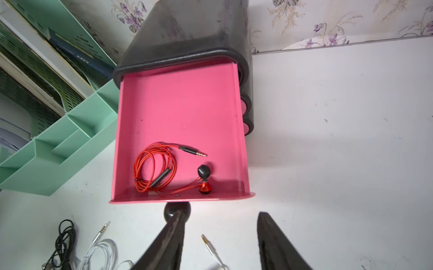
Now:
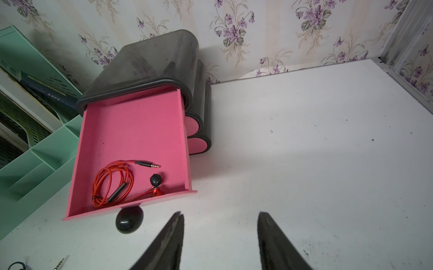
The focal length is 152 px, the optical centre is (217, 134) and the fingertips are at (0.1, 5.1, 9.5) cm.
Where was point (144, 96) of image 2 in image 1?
[187, 68]
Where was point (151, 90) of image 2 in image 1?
[197, 62]
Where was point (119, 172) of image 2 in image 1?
[161, 155]
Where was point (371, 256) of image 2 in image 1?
out of view
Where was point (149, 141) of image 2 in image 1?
[193, 124]
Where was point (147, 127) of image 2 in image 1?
[191, 106]
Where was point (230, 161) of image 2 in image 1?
[274, 151]
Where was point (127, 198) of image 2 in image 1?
[171, 187]
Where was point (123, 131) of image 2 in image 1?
[163, 108]
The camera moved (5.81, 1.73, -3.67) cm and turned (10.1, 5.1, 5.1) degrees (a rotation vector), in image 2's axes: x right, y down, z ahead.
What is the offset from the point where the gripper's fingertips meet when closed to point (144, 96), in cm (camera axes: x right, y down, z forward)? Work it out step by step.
Same point in image 1: (187, 68)
Lens distortion: small
Without the rotation = (187, 68) rotated by (-10.1, -5.1, -5.1) degrees = (170, 100)
Disparity in x = 170 - 144 = 26 px
Pixels from centre = 170 - 217 = -47 px
Depth = (focal length * move right - pixels from centre * move ahead) / disparity = (152 * 5.81 - (-47) * (-3.67)) / 26 = (883.12 - 172.49) / 26 = 710.63 / 26 = 27.3 cm
Right of the camera ~ -13.1 cm
Down from the camera ~ -6.3 cm
Offset = (right, down, depth) - fingertips = (-13.1, -6.3, 27.3) - (0.1, 5.1, 9.5) = (-13.2, -11.4, 17.8) cm
Is that point where the fingertips would close? no
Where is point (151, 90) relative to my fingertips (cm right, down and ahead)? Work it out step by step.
Same point in image 1: (197, 62)
Lens distortion: small
Without the rotation = (197, 62) rotated by (-10.1, -5.1, -5.1) degrees = (180, 94)
Disparity in x = 180 - 151 = 29 px
Pixels from centre = 180 - 217 = -37 px
Depth = (focal length * move right - pixels from centre * move ahead) / disparity = (152 * 5.81 - (-37) * (-3.67)) / 29 = (883.12 - 135.79) / 29 = 747.33 / 29 = 25.8 cm
Right of the camera ~ -11.2 cm
Down from the camera ~ -7.0 cm
Offset = (right, down, depth) - fingertips = (-11.2, -7.0, 25.8) - (0.1, 5.1, 9.5) = (-11.3, -12.1, 16.3) cm
Is that point where the fingertips would close? no
